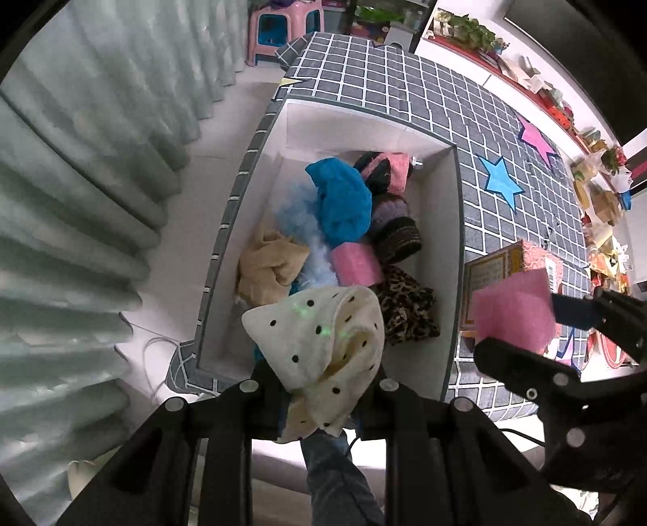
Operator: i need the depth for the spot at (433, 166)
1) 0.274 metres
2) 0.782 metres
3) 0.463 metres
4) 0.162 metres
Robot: 1)
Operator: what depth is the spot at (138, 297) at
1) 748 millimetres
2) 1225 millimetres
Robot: 1)
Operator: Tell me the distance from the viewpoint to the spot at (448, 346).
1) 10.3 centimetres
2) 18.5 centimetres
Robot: 2)
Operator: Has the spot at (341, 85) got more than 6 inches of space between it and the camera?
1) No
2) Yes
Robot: 2)
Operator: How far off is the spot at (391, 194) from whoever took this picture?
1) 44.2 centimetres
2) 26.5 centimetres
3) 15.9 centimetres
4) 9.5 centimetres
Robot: 2)
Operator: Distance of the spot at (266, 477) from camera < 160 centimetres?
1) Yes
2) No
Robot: 1)
